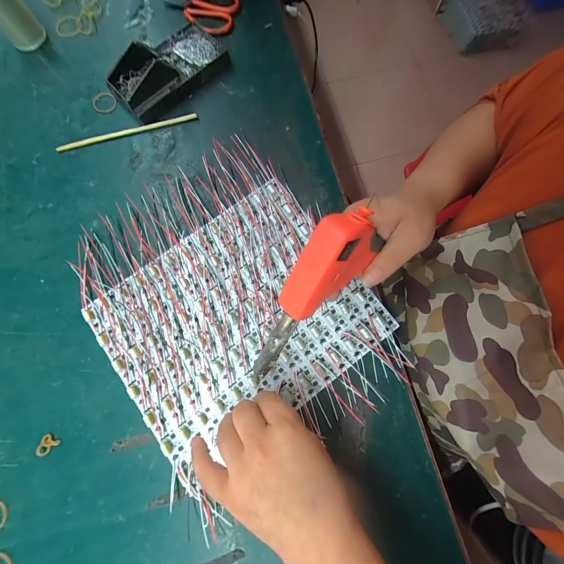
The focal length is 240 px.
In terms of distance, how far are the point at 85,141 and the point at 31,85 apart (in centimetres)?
15.2

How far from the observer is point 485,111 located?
29.0 centimetres

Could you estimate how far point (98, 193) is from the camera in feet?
1.072

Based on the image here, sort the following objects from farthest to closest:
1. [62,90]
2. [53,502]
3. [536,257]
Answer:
[62,90]
[53,502]
[536,257]

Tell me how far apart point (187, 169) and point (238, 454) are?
0.328 m

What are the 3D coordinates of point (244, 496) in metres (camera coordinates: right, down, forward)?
(-0.027, 0.158, 0.180)

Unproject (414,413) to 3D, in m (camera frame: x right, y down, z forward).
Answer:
(0.146, 0.146, 0.271)

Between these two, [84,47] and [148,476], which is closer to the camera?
[148,476]

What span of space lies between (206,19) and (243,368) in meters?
0.537

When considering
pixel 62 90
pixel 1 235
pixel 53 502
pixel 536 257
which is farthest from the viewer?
pixel 62 90

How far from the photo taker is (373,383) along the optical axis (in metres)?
0.276

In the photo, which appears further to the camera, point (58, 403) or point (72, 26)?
point (72, 26)

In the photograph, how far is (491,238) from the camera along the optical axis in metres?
0.215

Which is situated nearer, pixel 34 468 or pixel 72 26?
pixel 34 468

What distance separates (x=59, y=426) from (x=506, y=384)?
0.447 meters

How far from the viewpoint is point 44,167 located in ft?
1.098

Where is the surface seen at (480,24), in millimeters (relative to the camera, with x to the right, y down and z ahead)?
(1083, -1404, 1332)

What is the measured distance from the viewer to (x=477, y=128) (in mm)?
282

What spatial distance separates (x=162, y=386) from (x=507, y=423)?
1.078 ft

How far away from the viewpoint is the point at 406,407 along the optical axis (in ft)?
0.893

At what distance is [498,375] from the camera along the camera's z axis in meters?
0.211

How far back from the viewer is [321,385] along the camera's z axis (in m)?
0.276

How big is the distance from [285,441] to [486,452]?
178 millimetres
